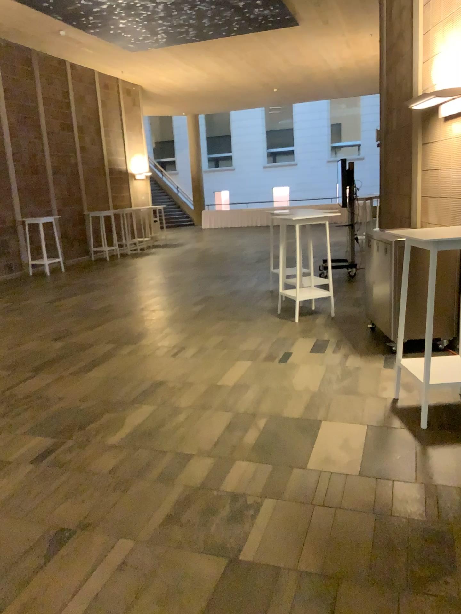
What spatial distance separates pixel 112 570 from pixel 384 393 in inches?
90.7

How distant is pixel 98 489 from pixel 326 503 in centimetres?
118

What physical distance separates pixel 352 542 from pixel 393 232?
6.30 ft

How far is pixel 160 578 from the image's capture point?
6.77 ft

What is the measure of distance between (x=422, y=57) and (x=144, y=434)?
4.09 m

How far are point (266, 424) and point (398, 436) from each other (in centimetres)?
81

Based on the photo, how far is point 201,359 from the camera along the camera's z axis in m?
4.66

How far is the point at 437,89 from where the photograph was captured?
4.60 meters

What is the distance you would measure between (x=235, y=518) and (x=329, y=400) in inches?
56.9

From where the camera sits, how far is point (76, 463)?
300 cm

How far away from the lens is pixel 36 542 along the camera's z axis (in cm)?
232

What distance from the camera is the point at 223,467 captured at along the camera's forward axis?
2.85 meters

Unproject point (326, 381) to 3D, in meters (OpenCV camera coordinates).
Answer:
(0.76, 0.63, 4.00)

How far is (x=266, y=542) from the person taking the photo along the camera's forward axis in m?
2.24

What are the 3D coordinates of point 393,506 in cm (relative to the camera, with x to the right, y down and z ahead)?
(78, 98, 244)

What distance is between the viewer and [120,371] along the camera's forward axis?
14.6 ft

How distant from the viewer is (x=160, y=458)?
2990 mm

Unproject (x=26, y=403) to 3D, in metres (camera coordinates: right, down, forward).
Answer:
(-1.54, 0.78, 3.90)

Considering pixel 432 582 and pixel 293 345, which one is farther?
pixel 293 345
